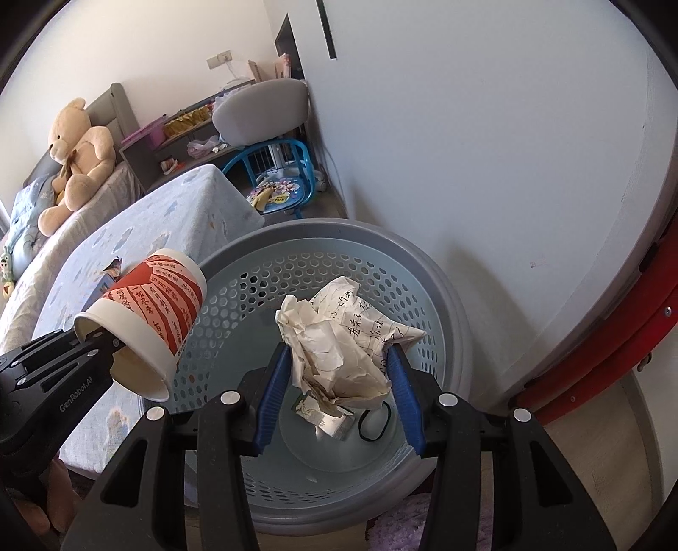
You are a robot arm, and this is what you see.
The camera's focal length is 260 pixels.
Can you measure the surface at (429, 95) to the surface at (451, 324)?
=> approx. 8.3 inches
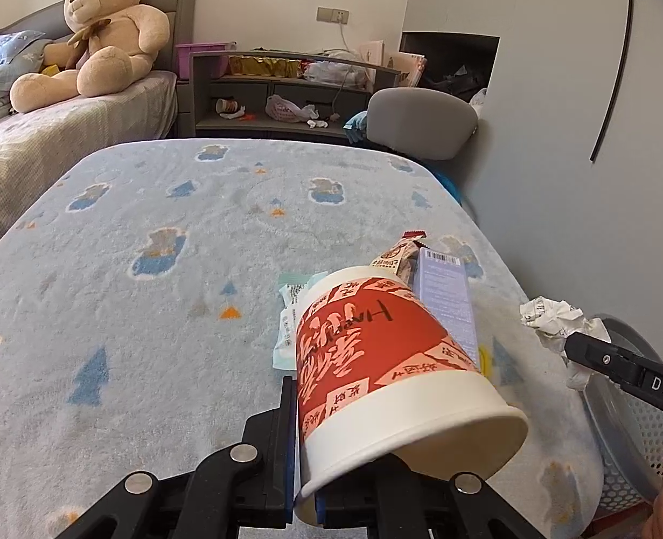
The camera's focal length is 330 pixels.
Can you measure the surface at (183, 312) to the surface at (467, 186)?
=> approx. 40.5 inches
